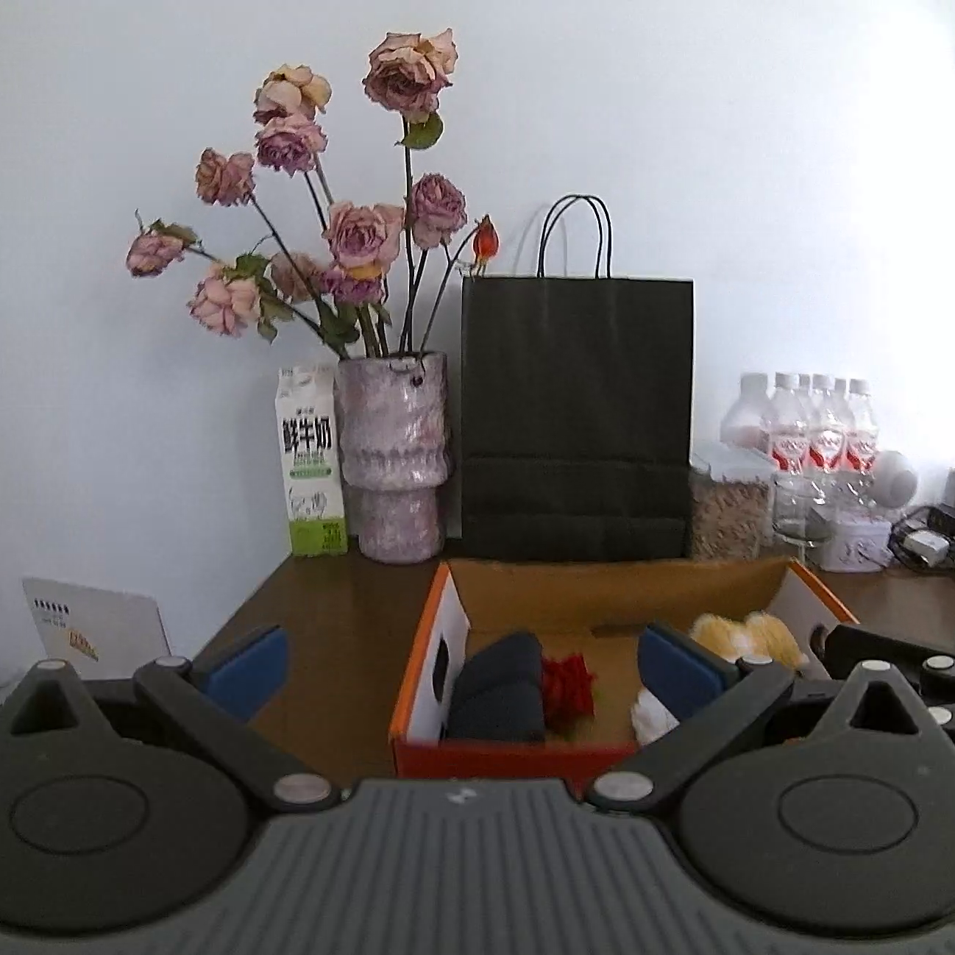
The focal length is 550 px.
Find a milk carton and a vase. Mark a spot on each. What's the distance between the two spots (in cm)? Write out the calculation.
Milk carton: pixel (307, 423), depth ~ 63.3 cm
Vase: pixel (393, 427), depth ~ 59.4 cm
Difference across the image ~ 11.0 cm
Depth difference = 63.3 - 59.4 = 3.9 cm
Distance = sqrt(difference across the image**2 + depth difference**2) = sqrt(11.0**2 + 3.9**2) = 11.7 cm
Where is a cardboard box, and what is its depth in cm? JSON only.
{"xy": [589, 609], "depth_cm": 48.1}
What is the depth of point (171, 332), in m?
0.720
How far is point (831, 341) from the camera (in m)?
0.607
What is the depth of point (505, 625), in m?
0.493
